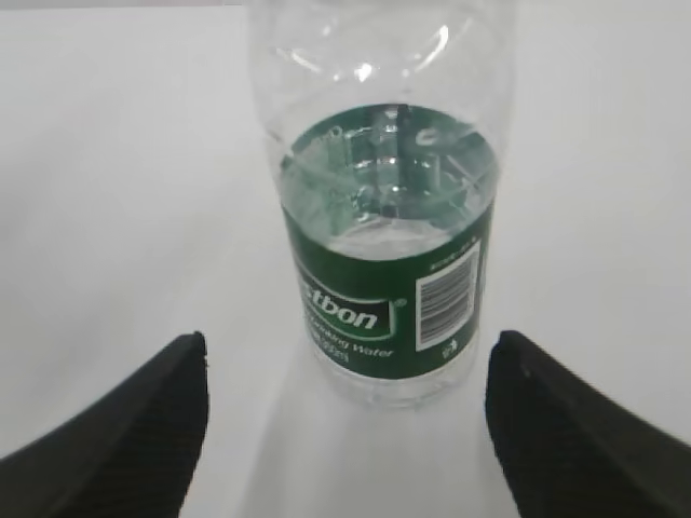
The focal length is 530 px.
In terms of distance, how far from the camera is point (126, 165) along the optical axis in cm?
28.7

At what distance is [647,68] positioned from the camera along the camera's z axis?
0.992 feet

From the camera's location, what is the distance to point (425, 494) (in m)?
0.16

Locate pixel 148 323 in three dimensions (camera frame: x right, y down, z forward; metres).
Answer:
(-0.080, 0.033, 0.212)

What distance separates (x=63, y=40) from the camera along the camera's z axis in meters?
0.41

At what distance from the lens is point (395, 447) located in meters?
0.17

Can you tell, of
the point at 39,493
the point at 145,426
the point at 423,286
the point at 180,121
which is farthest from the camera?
the point at 180,121

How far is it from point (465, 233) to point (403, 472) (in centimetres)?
8.2

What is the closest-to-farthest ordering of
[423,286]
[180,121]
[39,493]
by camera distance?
[39,493], [423,286], [180,121]

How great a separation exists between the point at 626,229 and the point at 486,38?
17.8 centimetres

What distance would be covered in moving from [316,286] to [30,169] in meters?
0.23

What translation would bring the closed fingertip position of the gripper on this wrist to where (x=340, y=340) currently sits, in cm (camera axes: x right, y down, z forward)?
(-0.1, 0.4, 3.3)

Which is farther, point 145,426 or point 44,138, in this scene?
point 44,138

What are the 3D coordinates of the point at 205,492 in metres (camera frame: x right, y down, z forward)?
(-0.044, 0.078, 0.165)

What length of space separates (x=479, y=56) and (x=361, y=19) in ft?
0.33

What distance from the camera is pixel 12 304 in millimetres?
226

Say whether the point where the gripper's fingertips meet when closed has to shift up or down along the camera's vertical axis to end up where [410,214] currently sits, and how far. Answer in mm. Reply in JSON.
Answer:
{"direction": "up", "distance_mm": 31}

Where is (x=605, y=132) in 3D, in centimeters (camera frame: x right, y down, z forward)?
(12.8, -5.4, 26.6)

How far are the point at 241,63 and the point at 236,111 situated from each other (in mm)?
59

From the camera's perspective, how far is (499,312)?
19.9cm

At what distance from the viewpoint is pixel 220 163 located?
0.28 meters

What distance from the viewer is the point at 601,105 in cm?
28.3

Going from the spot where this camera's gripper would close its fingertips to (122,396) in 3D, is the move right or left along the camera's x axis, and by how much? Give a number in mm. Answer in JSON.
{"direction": "left", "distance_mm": 37}

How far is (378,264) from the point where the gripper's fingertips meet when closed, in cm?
2.2

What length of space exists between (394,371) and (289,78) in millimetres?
234

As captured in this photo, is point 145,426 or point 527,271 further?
point 527,271

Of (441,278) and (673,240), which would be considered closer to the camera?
(441,278)
